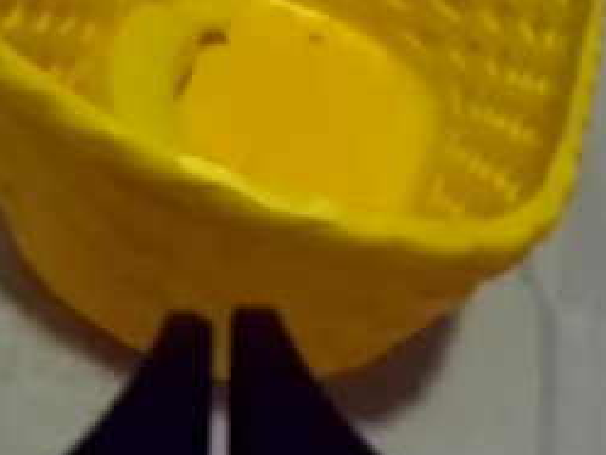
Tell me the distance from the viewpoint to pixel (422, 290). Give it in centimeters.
~23.1 centimeters
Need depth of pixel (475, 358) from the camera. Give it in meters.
~0.329 meters
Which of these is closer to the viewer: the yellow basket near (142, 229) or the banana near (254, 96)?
the yellow basket
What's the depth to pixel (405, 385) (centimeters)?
~31.4 centimeters
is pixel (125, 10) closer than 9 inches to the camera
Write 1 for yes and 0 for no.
0
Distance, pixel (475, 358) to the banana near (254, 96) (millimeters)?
~134 millimeters
